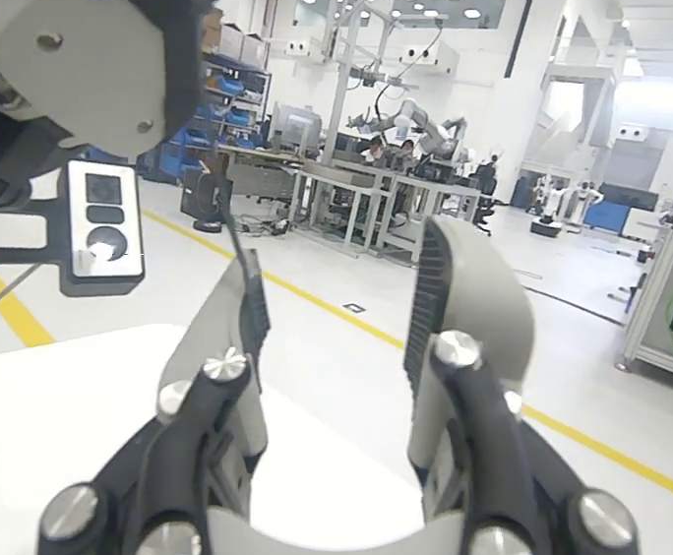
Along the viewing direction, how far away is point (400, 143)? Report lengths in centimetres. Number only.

402.7

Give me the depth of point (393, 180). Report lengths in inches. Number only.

160.9

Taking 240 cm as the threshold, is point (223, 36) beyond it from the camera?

Yes.

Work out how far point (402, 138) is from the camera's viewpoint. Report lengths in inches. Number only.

154.2

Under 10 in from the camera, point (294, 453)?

No.

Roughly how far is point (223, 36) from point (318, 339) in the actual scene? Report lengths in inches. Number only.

148.7

